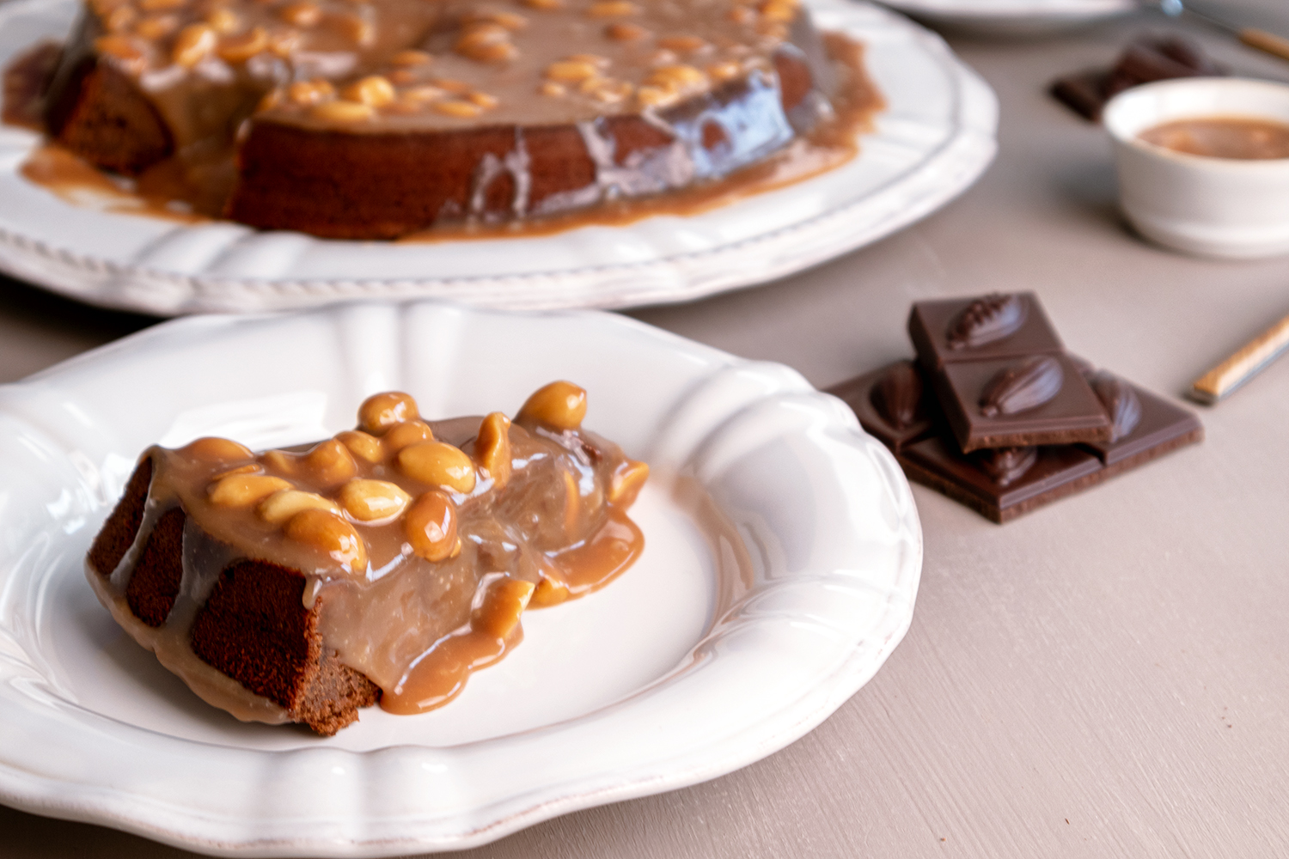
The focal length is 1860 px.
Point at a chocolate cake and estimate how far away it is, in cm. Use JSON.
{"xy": [365, 552], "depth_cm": 35.4}
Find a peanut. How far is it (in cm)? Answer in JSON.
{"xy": [244, 490], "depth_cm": 35.8}
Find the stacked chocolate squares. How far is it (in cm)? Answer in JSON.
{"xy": [1007, 409], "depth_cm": 42.6}
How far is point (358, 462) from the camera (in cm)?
37.1
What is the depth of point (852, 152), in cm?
55.5
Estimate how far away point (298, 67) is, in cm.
55.5
